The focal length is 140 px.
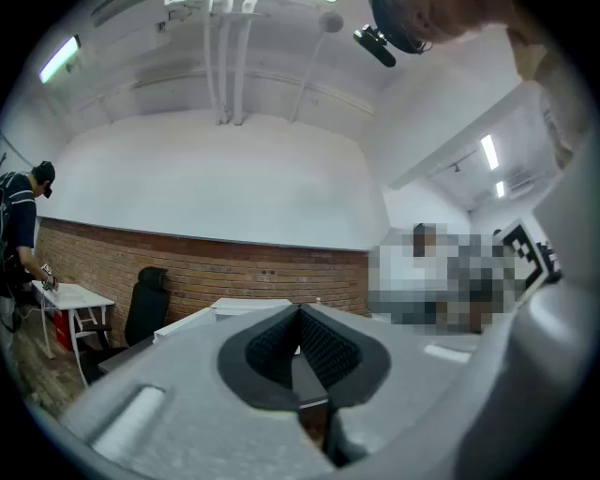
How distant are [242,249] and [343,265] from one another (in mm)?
976

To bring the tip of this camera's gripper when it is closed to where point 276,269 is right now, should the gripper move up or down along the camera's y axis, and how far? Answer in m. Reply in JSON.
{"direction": "down", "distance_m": 0.222}

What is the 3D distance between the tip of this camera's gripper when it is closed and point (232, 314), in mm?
665

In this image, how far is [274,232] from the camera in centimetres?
112.6

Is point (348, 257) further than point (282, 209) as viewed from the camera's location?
Yes

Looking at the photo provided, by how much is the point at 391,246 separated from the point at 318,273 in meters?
0.872

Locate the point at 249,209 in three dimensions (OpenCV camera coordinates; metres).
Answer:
(-0.412, -0.229, 1.110)

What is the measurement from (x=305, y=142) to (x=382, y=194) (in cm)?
108.3

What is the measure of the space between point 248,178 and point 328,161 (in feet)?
3.098

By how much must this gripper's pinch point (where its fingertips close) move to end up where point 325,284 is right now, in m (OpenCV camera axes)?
(0.231, 0.389, 1.166)

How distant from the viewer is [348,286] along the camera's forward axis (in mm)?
1339

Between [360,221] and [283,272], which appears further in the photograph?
[360,221]

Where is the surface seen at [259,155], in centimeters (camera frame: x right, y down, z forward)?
(-41.1, -82.7, 127.5)

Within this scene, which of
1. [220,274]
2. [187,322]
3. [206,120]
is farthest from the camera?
[206,120]

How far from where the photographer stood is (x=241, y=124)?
4.336 feet

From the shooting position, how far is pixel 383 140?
4.757 feet

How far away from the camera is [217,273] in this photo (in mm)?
1027

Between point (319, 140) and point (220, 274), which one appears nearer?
point (220, 274)

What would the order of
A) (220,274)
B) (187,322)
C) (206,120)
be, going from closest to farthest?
(187,322) → (220,274) → (206,120)

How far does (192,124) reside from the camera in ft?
3.736

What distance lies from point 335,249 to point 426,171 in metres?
1.277

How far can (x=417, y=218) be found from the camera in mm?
1452

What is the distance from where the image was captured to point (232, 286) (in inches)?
40.95

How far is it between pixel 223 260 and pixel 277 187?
0.779 meters

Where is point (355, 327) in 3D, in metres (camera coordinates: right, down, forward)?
(0.031, 0.051, 0.069)

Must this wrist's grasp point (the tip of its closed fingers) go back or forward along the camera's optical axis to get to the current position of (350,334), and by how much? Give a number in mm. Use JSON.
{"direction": "back", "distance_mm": 46}

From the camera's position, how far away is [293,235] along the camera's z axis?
1.167 m
